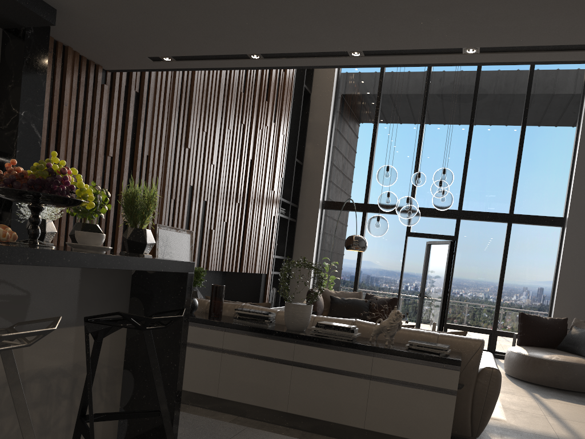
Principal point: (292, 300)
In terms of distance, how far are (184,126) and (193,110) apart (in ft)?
0.76

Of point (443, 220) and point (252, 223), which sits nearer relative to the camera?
point (252, 223)

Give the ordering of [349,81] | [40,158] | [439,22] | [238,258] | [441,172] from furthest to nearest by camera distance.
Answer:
[349,81]
[238,258]
[441,172]
[40,158]
[439,22]

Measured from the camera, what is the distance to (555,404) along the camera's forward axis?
5.53m

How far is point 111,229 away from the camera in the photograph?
4.52 m

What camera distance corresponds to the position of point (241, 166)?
22.4 feet

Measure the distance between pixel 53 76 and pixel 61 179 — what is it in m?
2.47

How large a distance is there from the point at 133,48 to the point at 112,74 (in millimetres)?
726

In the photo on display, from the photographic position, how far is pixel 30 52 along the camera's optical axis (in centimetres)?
337

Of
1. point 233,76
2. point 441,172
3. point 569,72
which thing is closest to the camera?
point 441,172

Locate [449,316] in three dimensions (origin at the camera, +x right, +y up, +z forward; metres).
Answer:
(2.89, -0.29, 9.17)

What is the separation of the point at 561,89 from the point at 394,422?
7742 mm

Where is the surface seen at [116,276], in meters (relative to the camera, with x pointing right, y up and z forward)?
(-0.78, 0.11, 2.22)

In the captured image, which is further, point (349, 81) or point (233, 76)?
point (349, 81)

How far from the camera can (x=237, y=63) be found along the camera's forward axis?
3.76 meters

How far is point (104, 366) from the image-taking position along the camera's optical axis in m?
2.23

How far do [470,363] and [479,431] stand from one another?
53 cm

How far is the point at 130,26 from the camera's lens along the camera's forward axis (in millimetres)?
3334

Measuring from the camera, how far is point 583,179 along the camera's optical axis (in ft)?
26.8

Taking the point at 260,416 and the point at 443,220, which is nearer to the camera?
the point at 260,416

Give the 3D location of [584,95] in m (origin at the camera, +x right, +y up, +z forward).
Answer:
(4.83, 3.41, 8.28)

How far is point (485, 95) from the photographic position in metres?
8.87

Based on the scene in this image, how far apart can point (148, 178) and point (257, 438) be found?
321 centimetres
